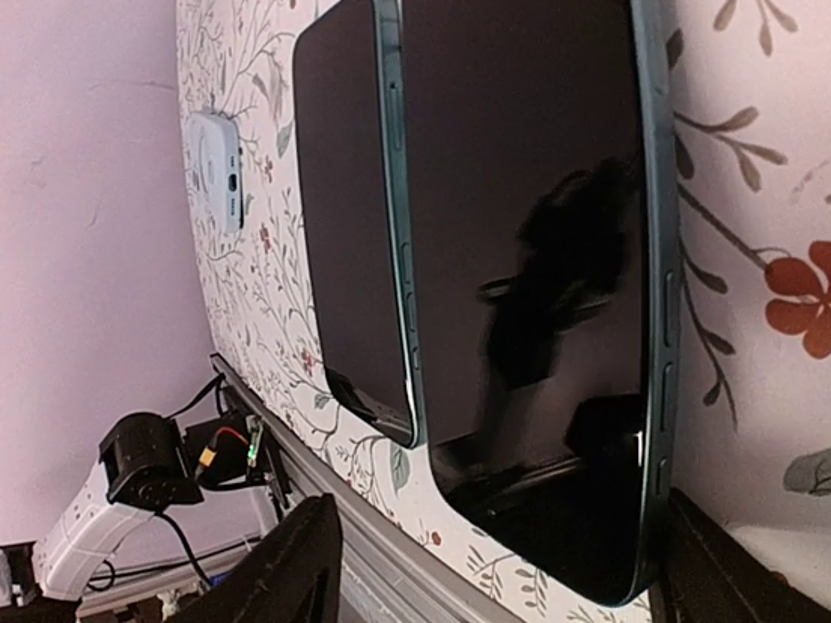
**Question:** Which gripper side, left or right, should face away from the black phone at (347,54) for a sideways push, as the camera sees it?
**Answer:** right

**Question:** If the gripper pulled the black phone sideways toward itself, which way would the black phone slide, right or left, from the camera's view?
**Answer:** right

